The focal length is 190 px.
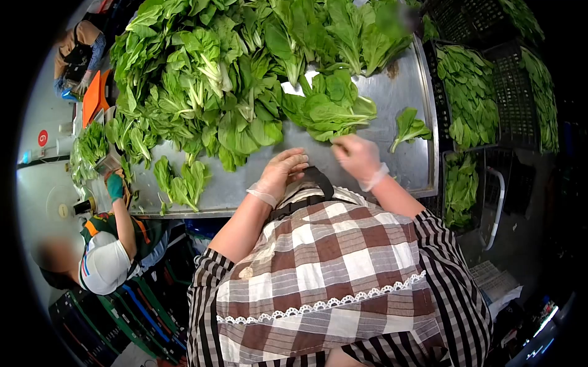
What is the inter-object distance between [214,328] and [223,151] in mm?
451

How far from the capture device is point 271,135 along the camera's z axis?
45.7 centimetres

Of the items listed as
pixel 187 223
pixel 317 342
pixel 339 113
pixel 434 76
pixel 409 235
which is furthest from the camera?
pixel 187 223

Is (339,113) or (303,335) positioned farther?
(339,113)

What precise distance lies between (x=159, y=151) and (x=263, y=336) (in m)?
0.709

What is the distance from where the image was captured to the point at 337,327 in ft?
0.462

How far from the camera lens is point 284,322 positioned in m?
0.155

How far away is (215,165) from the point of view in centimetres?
56.4

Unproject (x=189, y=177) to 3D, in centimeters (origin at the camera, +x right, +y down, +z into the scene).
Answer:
(-35.0, -2.0, 56.4)

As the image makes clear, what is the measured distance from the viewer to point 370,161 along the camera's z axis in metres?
0.368

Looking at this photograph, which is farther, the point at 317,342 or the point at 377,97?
the point at 377,97

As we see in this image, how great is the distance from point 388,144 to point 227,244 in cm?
46.4

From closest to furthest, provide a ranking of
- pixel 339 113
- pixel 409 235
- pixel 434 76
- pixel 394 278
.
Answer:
pixel 394 278
pixel 409 235
pixel 339 113
pixel 434 76

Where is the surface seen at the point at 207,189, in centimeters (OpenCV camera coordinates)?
(-28.9, 2.0, 58.8)

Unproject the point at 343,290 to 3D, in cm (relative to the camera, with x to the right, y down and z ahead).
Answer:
(5.2, 11.6, 17.5)

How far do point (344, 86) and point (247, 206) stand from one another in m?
0.363

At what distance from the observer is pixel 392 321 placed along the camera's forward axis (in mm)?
132

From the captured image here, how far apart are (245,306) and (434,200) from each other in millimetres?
948

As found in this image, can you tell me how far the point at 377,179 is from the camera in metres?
0.368

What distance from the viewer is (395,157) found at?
468 millimetres

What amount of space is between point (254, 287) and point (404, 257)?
175 mm

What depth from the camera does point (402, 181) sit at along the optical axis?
1.564 feet

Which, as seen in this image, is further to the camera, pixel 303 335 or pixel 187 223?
pixel 187 223
